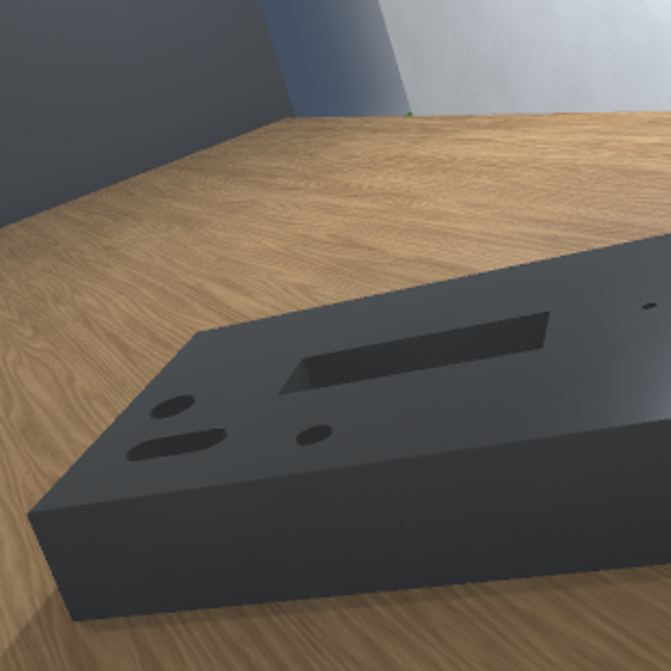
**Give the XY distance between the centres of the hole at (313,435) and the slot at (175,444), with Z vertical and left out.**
~4.9 centimeters

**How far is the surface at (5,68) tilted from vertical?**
~0 degrees

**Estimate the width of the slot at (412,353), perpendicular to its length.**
~2.8 centimeters

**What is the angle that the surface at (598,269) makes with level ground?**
~0 degrees

